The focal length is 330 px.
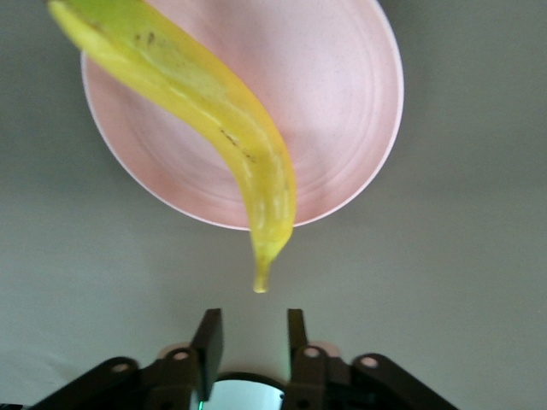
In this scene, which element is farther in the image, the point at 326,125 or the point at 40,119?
the point at 40,119

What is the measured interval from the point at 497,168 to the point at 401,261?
0.394 ft

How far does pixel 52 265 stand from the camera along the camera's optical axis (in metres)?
0.380

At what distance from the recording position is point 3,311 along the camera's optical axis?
46.6cm

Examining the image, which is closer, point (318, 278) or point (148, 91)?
point (148, 91)

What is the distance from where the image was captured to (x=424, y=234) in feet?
0.963

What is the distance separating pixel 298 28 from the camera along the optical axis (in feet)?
0.625

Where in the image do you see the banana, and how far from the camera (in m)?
[214, 111], 0.172 m

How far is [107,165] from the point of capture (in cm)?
27.6

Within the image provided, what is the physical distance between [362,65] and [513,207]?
7.02 inches

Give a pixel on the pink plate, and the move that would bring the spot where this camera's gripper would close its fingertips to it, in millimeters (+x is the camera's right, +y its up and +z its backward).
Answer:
(332, 111), offset (49, 123, -58)

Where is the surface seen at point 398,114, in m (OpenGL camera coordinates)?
(0.073, 0.055, -0.195)

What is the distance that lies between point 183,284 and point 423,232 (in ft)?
0.863

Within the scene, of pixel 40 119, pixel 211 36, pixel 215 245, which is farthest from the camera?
pixel 215 245

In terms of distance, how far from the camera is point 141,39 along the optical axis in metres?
0.156

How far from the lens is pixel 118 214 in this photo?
314mm

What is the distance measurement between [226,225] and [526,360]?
43.1 cm

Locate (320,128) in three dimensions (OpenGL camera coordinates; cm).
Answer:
(3.2, 5.4, -23.1)

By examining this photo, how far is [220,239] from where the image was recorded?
1.063 ft
